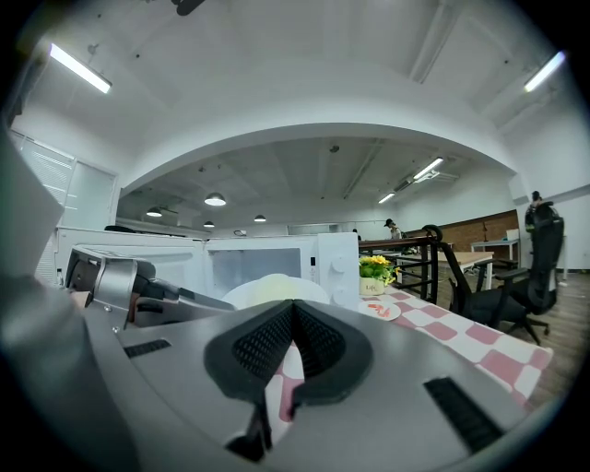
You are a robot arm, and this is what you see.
In camera coordinates, pixel 336,262 has a depth of 0.31 metres.
Between pixel 322,135 and pixel 395,213, the one that comes first in depth is pixel 322,135.
From pixel 206,278 to pixel 395,213 it is 6.37 metres.
The z-distance from the camera to pixel 212,259 is 0.40 metres.
Relative to the camera, pixel 172,169 sits at a depth of 1.54 metres.
Pixel 322,135 and pixel 172,169 sit about 2.11 metres from each other.
